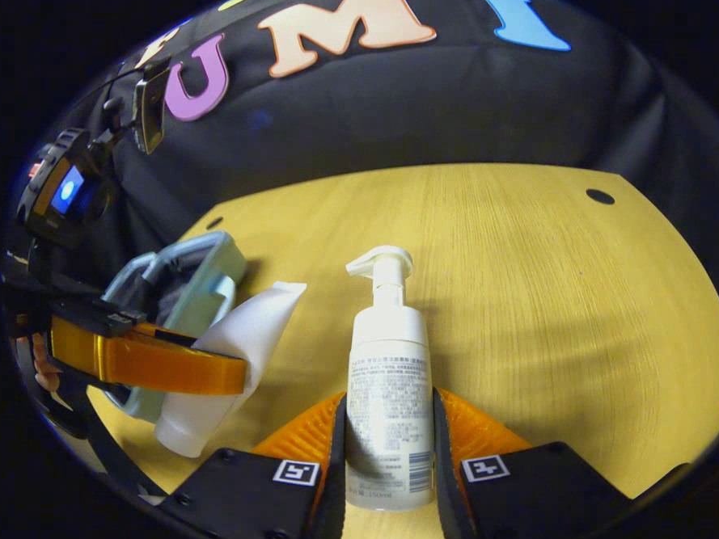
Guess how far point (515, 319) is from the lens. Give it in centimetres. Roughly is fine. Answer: 20 centimetres
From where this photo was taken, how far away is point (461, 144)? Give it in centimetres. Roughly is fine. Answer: 47 centimetres
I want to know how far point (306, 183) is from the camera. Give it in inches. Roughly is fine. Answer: 25 inches
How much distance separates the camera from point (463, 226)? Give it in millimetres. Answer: 328 millimetres
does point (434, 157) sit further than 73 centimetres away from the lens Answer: nope
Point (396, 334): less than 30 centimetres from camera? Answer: yep
